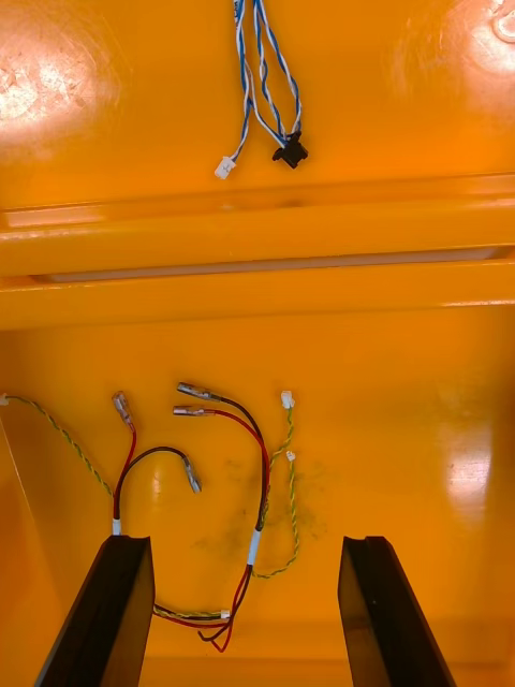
[INFO] estimated depth of point (263, 303) (inches): 5.3
[INFO] depth of point (446, 279) (inches): 5.1
[INFO] point (469, 649) vs point (382, 271) depth delta (inches): 5.9
[INFO] camera proximity point (99, 253) vs point (391, 58): point (99, 253)
[INFO] measured depth of point (297, 373) (inches): 8.4
[INFO] Euclidean point (382, 271)–point (446, 279) (inches): 0.8
